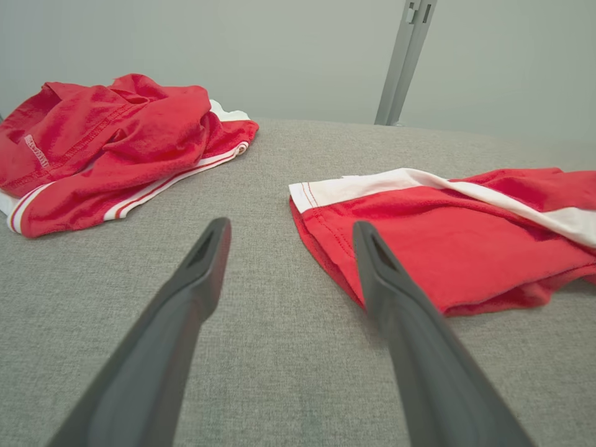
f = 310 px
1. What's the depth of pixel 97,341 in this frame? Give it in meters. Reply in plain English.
Pixel 97,341 has a depth from the camera of 0.166 meters.
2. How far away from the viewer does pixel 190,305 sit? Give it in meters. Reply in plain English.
Along the camera's viewing axis, pixel 190,305 is 0.073 meters out.
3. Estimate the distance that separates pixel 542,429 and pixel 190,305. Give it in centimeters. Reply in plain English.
The real-world distance between pixel 542,429 and pixel 190,305 is approximately 20.5 centimeters.
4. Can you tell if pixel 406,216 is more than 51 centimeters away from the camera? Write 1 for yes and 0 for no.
0
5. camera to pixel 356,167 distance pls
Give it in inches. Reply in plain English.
Pixel 356,167 sits 12.5 inches from the camera.
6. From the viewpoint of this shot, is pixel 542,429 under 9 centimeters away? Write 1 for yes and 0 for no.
0
